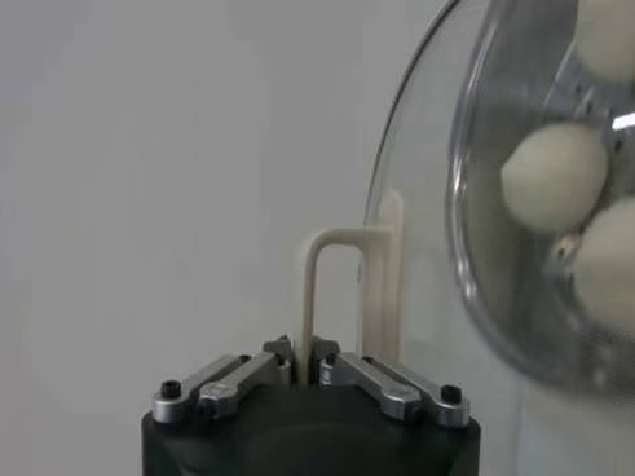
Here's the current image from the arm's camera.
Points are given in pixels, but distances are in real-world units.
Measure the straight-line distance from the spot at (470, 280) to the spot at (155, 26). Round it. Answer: approx 50 cm
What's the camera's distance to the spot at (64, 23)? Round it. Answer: That's 52 cm.
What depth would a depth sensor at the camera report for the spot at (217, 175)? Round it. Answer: Maybe 54 cm.
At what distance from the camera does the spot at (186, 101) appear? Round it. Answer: 54 cm from the camera.
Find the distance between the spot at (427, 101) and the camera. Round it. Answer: Roughly 58 cm.
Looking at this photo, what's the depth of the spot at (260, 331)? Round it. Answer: Roughly 54 cm from the viewpoint.
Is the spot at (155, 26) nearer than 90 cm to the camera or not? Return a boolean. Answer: True
